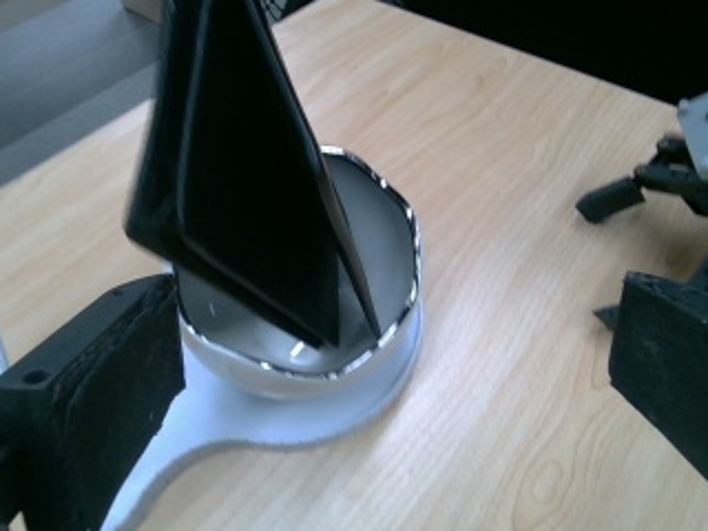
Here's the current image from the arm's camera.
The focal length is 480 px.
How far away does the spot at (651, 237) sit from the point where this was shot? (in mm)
That's 351 millimeters.
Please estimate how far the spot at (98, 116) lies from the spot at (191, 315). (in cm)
138.5 centimeters or so.
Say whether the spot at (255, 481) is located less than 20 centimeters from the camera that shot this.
no
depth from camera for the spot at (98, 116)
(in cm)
138.1 centimeters, roughly.
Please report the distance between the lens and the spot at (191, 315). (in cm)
The depth is 25.6 centimeters.
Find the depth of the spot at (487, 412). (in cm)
Close to 28.1 centimeters.
